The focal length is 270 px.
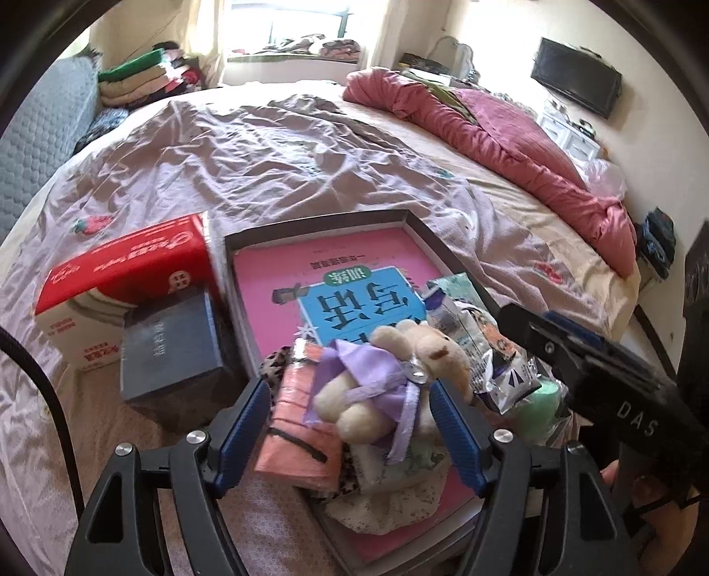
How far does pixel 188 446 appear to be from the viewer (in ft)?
0.21

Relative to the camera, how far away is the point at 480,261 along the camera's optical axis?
327 millimetres

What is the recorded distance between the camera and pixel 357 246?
0.970 feet

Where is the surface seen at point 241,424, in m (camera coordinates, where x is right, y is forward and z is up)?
(-0.037, 0.081, -0.039)

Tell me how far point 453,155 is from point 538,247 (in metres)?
0.45

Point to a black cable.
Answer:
(53,398)

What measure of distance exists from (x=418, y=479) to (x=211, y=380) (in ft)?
0.42

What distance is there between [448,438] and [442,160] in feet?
2.27

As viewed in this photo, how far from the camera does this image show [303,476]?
0.11 m

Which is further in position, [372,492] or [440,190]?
[440,190]

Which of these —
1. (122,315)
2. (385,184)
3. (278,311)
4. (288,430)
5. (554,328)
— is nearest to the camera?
(554,328)

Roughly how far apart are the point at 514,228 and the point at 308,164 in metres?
0.38

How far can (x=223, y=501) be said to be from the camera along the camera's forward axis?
13.4 cm

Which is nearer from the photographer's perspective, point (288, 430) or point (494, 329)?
point (288, 430)

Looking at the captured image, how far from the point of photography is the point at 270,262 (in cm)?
25.5

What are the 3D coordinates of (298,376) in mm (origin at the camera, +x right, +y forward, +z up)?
(-31, 154, -39)

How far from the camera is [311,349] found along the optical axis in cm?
17.6

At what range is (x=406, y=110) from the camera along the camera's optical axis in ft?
2.55
